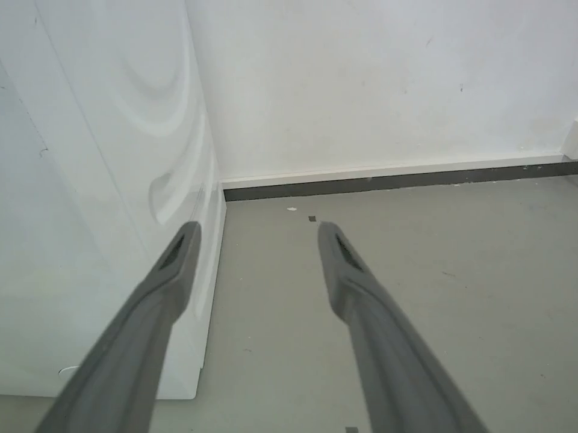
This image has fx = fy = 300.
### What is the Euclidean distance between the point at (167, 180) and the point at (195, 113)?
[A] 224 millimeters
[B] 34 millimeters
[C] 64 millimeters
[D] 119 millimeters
[A] 224 millimeters

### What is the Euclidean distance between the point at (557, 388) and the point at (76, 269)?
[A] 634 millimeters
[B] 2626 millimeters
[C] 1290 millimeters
[A] 634 millimeters

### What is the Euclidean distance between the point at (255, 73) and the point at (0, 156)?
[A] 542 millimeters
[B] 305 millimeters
[A] 542 millimeters

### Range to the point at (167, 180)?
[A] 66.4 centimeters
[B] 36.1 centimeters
[B] 36.1 centimeters

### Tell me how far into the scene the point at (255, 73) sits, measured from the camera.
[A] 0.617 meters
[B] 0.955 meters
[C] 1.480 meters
[A] 0.617 meters

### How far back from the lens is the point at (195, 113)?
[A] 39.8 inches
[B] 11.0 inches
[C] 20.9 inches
[C] 20.9 inches

